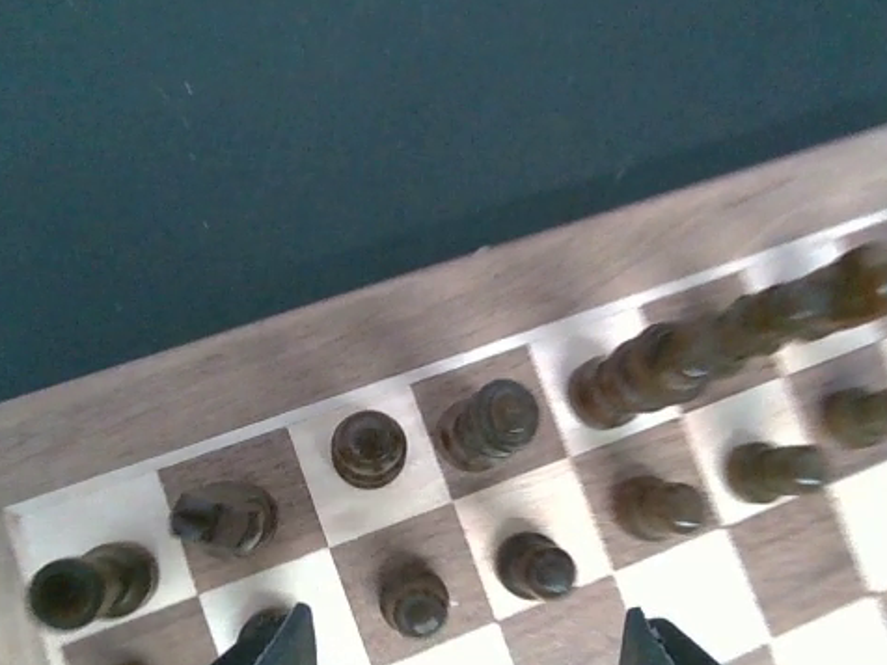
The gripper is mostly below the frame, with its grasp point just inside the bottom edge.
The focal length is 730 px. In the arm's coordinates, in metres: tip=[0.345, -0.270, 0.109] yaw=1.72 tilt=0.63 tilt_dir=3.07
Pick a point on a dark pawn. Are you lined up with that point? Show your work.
Dark pawn: pixel (105, 583)
Going straight down, the gripper lands at: (431, 607)
Gap right in the image ≈ -0.062 m
Gap up in the image ≈ 0.005 m
Image right, in the arm's axes = (cos(yaw), sin(yaw)) = (cos(1.72), sin(1.72)) = (-0.149, 0.989)
Image up, in the arm's axes = (-sin(yaw), cos(yaw)) = (-0.989, -0.149)
Move = gap right · image right + gap up · image up = -0.062 · (-0.149, 0.989) + 0.005 · (-0.989, -0.149) = (0.004, -0.062) m
New position = tip + move = (0.345, -0.270) + (0.004, -0.062) = (0.349, -0.332) m
Distance to move = √(0.004² + (-0.062)²) = 0.062 m
Lined up (within 0.02 m)? 0.062 ≥ 0.02, so no
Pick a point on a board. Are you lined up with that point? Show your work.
Board: pixel (884, 608)
Going straight down, the gripper lands at: (431, 607)
Gap right in the image ≈ 0.117 m
Gap up in the image ≈ -0.003 m
Image right, in the arm's axes = (cos(yaw), sin(yaw)) = (cos(1.72), sin(1.72)) = (-0.149, 0.989)
Image up, in the arm's axes = (-sin(yaw), cos(yaw)) = (-0.989, -0.149)
Move = gap right · image right + gap up · image up = 0.117 · (-0.149, 0.989) + (-0.003) · (-0.989, -0.149) = (-0.014, 0.116) m
New position = tip + move = (0.345, -0.270) + (-0.014, 0.116) = (0.331, -0.154) m
Distance to move = √((-0.014)² + 0.116²) = 0.117 m
Lined up (within 0.02 m)? 0.117 ≥ 0.02, so no
